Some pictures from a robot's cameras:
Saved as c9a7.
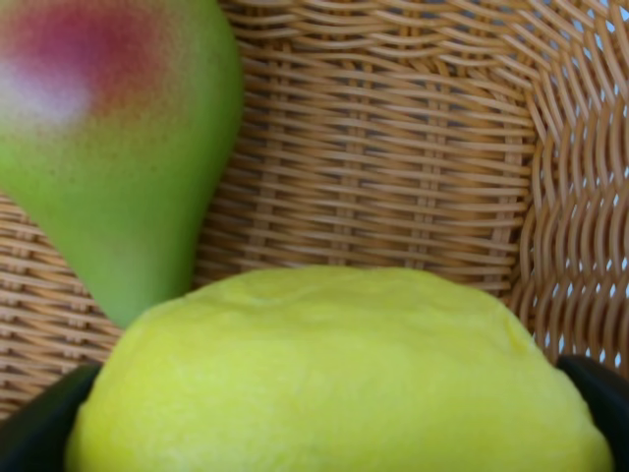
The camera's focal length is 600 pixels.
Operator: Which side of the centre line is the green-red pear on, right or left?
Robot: Left
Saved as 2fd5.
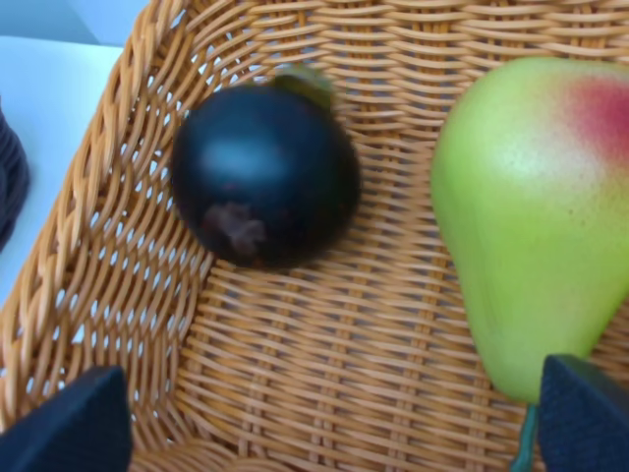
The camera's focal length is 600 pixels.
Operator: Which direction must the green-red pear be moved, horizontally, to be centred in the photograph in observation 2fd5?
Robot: Left
